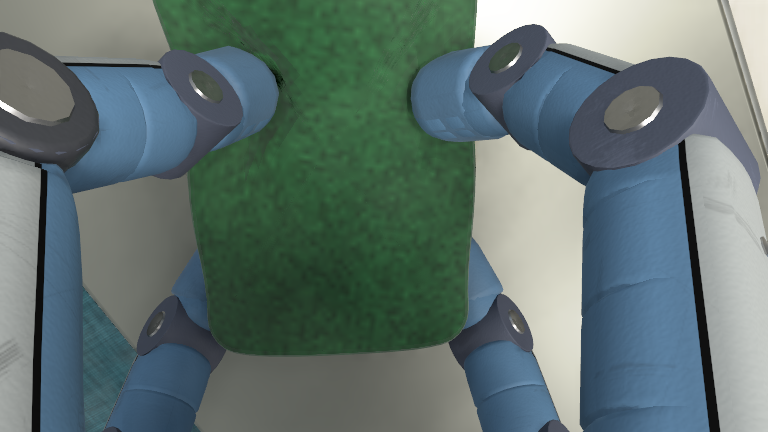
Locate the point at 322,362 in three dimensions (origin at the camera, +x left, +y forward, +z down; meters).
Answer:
(0.019, 0.177, 0.045)

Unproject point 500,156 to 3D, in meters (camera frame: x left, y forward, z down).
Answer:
(-0.032, 0.158, -0.016)

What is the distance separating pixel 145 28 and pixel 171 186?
41 mm

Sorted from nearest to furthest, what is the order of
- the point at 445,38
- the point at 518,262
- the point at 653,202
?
the point at 653,202
the point at 445,38
the point at 518,262

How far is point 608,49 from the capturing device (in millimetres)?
150

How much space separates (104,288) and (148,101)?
0.335 ft

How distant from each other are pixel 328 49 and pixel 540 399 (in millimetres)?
90

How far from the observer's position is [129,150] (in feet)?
0.260

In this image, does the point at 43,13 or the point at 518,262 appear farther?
the point at 518,262

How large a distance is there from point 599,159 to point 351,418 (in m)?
0.140

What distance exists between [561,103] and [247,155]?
7.1cm

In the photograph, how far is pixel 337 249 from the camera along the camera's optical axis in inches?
4.99

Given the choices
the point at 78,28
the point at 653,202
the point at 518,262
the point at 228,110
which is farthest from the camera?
the point at 518,262

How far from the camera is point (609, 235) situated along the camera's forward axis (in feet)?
0.204

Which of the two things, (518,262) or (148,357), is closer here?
(148,357)

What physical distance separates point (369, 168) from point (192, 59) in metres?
0.043

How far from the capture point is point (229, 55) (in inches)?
4.33

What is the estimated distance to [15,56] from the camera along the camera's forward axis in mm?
66

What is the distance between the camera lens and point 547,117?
84 mm

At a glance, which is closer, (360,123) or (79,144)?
(79,144)

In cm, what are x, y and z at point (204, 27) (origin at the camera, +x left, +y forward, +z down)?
(3.6, 11.6, -3.8)

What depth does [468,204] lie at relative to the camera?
13.0cm

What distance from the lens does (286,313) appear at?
129 mm
